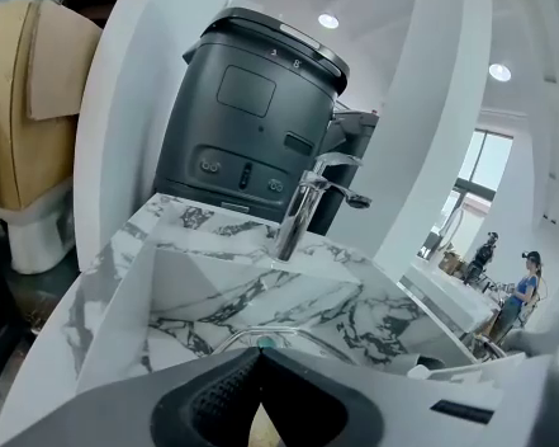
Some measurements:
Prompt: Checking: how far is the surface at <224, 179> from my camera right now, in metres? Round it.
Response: About 0.61 m.

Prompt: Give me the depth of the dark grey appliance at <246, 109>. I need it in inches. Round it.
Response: That's 22 in.

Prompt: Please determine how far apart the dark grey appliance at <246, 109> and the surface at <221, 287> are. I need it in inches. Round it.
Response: It's about 21 in.

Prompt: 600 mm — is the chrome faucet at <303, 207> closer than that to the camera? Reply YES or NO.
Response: YES

